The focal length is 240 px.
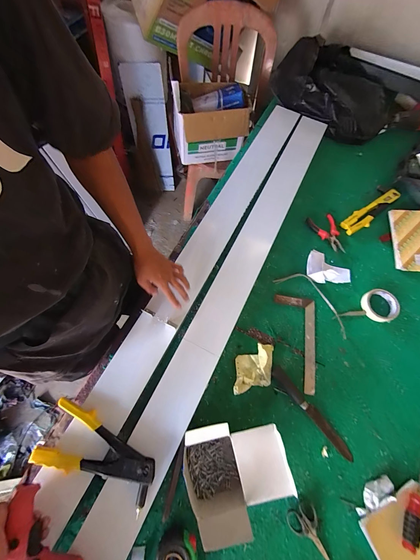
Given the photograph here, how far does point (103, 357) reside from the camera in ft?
1.986

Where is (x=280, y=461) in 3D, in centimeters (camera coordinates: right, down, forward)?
(13.2, 34.0, 44.4)

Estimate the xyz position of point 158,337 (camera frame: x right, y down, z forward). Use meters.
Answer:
(-0.131, 0.146, 0.599)

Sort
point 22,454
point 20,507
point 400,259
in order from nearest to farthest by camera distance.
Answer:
point 20,507
point 400,259
point 22,454

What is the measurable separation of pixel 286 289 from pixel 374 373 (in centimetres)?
30.7

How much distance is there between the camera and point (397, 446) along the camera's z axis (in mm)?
559

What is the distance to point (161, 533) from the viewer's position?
48.9cm

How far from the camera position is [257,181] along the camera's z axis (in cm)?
129.0

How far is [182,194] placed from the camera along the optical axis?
1.603 m

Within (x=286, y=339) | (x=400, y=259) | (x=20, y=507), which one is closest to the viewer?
(x=20, y=507)

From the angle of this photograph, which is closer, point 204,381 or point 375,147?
point 204,381

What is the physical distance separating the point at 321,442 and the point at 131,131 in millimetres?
1640

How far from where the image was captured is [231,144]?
3.635ft

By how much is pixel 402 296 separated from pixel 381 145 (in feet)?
2.020

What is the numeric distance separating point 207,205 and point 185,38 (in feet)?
2.674

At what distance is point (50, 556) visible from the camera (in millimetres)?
410

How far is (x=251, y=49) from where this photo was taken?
113.6cm

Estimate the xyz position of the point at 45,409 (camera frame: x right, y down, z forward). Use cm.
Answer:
(-79.6, 62.5, 114.0)

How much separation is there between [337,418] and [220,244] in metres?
1.180

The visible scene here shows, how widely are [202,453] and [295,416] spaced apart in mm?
235

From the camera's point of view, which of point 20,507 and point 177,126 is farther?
point 177,126

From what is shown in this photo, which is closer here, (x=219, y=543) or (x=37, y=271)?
(x=37, y=271)

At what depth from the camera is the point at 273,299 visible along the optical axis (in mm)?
680
